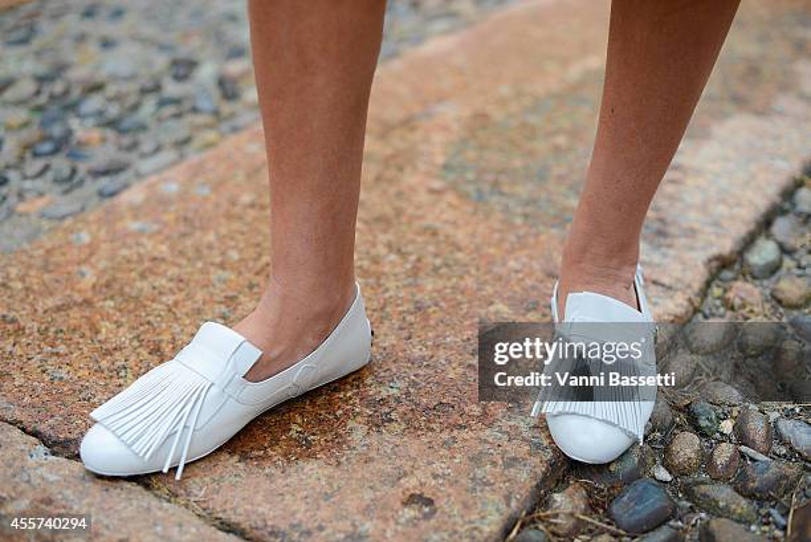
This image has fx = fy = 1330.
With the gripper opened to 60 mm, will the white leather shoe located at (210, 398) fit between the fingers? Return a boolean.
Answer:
false
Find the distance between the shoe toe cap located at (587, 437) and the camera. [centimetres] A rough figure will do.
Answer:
105 cm
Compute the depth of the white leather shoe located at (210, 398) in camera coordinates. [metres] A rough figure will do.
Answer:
1.04 m
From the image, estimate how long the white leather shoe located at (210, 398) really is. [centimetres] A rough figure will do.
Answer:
24 cm
